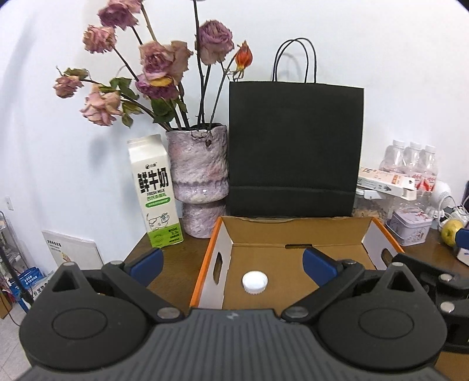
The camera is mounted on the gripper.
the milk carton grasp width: 7 cm
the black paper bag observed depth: 38 cm
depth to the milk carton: 41 cm
